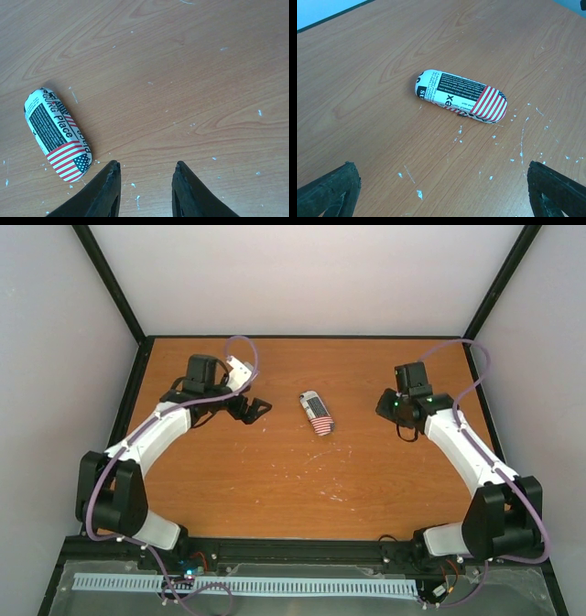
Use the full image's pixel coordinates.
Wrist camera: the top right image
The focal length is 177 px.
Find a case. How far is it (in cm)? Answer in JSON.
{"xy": [461, 96], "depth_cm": 28.7}
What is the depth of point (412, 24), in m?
0.408
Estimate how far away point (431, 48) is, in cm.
38.0
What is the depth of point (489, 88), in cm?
30.1
